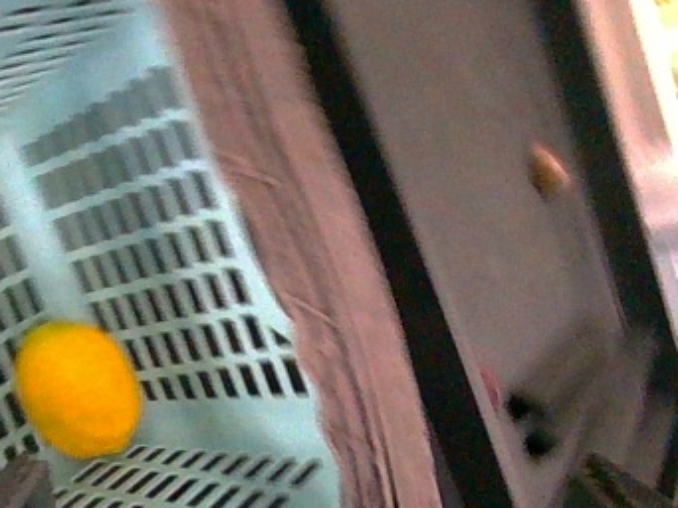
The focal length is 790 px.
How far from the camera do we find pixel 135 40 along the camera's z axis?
1.254 feet

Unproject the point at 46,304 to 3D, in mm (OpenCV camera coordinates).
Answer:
(-176, 30, 458)

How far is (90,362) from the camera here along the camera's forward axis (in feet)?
1.363

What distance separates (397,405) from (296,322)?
34 millimetres

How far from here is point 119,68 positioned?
1.298 ft

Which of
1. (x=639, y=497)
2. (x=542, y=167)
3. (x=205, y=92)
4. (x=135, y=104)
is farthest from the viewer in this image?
(x=542, y=167)

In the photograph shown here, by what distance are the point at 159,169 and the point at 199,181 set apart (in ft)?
0.080

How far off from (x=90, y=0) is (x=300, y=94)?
0.175 m

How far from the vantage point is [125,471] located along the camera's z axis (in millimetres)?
441

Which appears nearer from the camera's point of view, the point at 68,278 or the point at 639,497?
the point at 639,497

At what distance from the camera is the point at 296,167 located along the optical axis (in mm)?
183

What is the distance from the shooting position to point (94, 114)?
41.7 centimetres

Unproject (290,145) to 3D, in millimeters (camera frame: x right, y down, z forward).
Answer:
(-11, -24, 182)

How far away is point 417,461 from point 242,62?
0.107 m

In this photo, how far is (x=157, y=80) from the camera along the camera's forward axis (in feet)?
1.292

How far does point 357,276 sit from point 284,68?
5.1cm

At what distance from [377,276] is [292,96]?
0.155ft

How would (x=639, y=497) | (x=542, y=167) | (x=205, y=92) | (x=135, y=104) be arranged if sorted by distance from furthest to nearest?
(x=542, y=167), (x=135, y=104), (x=205, y=92), (x=639, y=497)

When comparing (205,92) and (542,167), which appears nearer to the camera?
(205,92)

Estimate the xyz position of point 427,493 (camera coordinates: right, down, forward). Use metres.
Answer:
(0.023, 0.062, 0.206)

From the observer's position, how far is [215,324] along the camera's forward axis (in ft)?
1.440

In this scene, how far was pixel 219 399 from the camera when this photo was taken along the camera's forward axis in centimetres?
45.5
